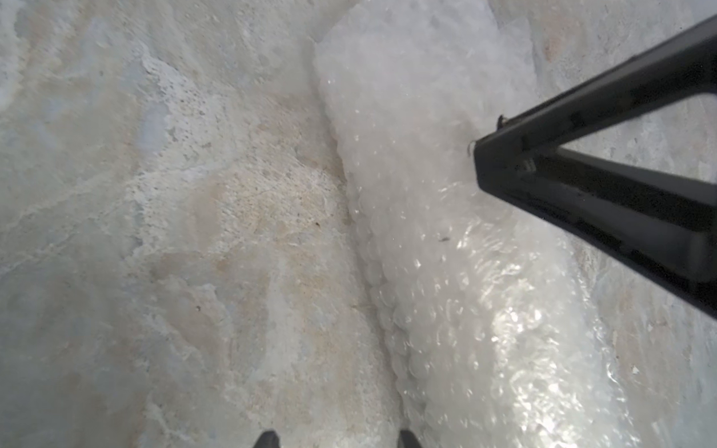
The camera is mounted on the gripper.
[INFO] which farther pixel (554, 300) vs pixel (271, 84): pixel (271, 84)
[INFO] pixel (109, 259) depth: 128 mm
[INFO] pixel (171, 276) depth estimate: 137 mm
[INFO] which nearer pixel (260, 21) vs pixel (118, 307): pixel (118, 307)
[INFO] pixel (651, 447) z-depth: 276 mm
